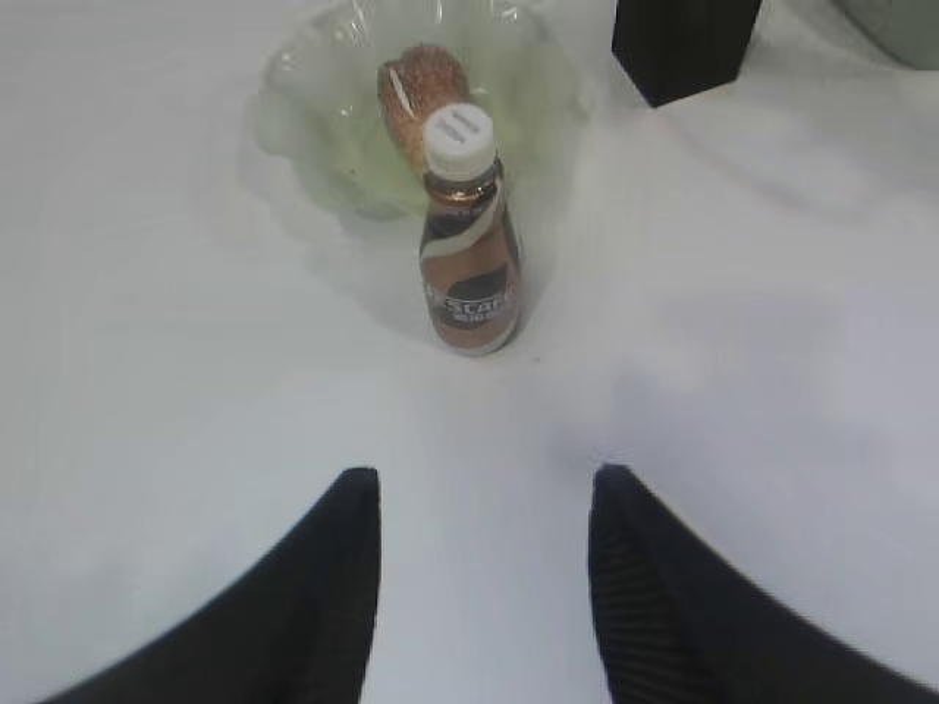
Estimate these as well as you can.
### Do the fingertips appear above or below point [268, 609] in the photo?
above

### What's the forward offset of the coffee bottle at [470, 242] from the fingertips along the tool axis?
240mm

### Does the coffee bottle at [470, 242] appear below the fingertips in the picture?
no

